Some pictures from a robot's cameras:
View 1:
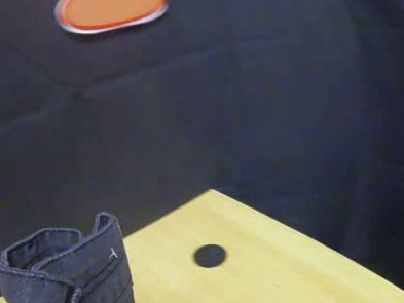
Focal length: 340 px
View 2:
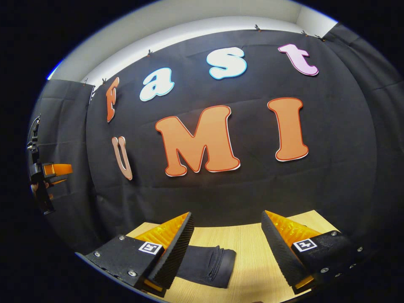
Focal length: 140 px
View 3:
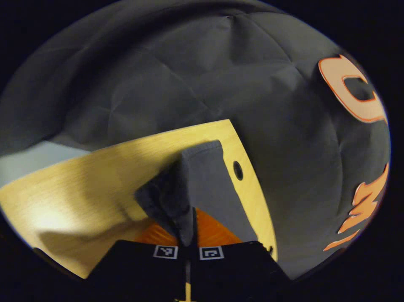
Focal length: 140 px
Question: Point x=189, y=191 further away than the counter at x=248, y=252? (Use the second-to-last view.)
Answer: yes

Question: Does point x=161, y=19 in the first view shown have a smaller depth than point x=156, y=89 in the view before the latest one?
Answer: yes

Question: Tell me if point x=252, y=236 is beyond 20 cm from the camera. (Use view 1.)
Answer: yes

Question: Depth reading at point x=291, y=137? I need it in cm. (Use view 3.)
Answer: 38.7 cm

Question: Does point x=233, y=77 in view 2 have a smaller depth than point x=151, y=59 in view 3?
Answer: no

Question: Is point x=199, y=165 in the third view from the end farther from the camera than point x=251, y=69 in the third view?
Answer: yes

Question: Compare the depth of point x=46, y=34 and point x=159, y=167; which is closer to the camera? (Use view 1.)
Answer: point x=46, y=34

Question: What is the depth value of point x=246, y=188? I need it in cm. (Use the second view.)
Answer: 56.1 cm

